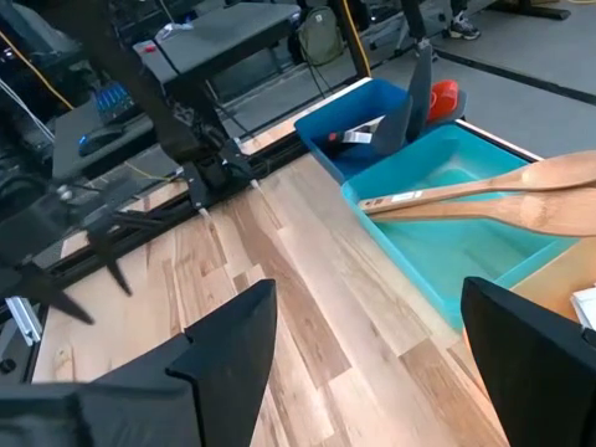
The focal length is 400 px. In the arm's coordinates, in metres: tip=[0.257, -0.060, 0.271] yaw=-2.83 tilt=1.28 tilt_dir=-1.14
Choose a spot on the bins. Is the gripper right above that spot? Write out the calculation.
Bins: at (469, 255)
Going straight down, the gripper lands: below the picture
Gap right in the picture ≈ 0.047 m
Gap up in the picture ≈ 0.273 m
Picture right, in the arm's axes = (cos(yaw), sin(yaw)) = (cos(-2.83), sin(-2.83)) = (-0.952, -0.307)
Picture up, in the arm's axes = (-sin(yaw), cos(yaw)) = (0.307, -0.952)
Move = gap right × picture right + gap up × picture up = 0.047 × (-0.952, -0.307) + 0.273 × (0.307, -0.952) = (0.039, -0.274) m
New position = tip + move = (0.257, -0.060) + (0.039, -0.274) = (0.296, -0.334) m
Distance to move = √(0.039² + (-0.274)²) = 0.277 m
Lined up (within 0.02 m)? 0.277 ≥ 0.02, so no
